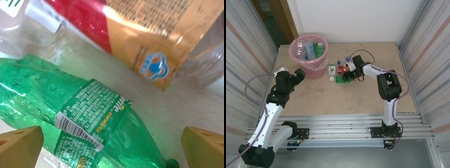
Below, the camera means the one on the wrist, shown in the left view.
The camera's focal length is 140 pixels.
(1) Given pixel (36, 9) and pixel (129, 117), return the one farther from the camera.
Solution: Pixel (36, 9).
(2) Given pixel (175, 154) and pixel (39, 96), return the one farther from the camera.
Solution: Pixel (175, 154).
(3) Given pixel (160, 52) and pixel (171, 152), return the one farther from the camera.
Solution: Pixel (171, 152).
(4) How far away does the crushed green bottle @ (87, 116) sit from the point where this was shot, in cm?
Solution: 7.3 centimeters.
